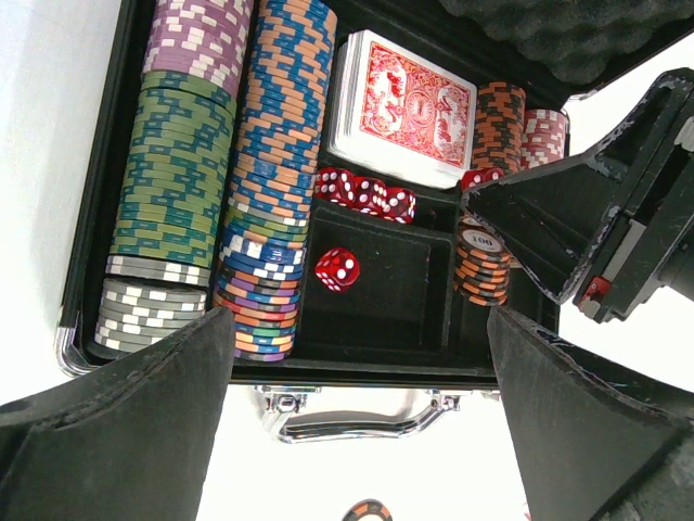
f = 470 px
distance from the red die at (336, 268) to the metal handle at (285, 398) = 7.1 cm
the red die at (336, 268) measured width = 2.1 cm
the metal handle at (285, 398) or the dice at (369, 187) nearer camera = The metal handle
